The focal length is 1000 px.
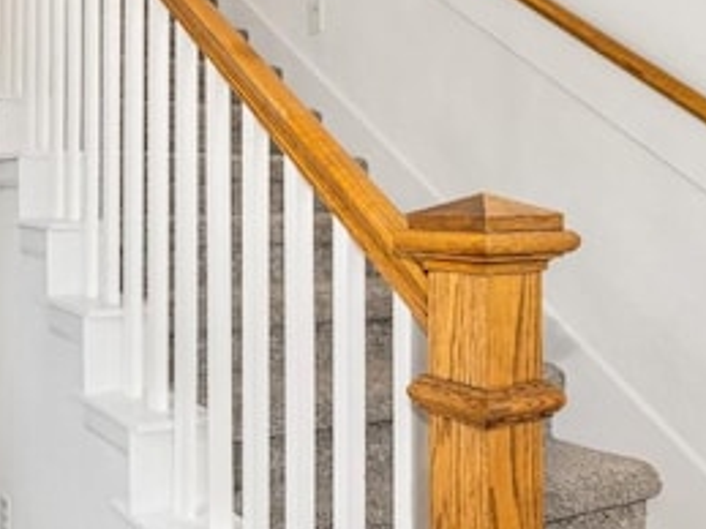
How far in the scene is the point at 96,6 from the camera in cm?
195

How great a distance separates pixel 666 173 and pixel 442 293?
1.30 m

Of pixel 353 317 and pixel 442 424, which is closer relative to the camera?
pixel 442 424

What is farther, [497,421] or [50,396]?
[50,396]

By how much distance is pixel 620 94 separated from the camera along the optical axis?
217 cm

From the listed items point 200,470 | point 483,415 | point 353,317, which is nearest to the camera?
point 483,415

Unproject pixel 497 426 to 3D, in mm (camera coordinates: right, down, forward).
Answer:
(132, 147, 930)

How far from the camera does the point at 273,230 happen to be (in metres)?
2.63

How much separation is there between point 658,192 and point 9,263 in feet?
5.20

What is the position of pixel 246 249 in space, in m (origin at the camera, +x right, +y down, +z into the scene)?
(-0.15, -0.02, 1.38)

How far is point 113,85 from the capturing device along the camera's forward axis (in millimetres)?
1874

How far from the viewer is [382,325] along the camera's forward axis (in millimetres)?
2426

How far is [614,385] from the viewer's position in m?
2.24

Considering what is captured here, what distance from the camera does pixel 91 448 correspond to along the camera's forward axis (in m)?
2.04

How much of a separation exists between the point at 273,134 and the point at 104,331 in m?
0.83

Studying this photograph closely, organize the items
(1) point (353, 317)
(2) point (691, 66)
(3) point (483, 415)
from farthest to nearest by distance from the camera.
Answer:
(2) point (691, 66)
(1) point (353, 317)
(3) point (483, 415)

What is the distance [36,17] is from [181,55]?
933 millimetres

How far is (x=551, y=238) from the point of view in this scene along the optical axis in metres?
0.94

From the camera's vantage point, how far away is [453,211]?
951 mm

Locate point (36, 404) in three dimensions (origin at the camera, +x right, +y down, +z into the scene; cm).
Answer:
(-75, 33, 239)

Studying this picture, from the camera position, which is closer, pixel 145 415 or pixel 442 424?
pixel 442 424

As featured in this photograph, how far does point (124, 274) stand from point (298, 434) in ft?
2.92

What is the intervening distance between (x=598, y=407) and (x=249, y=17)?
1900 millimetres
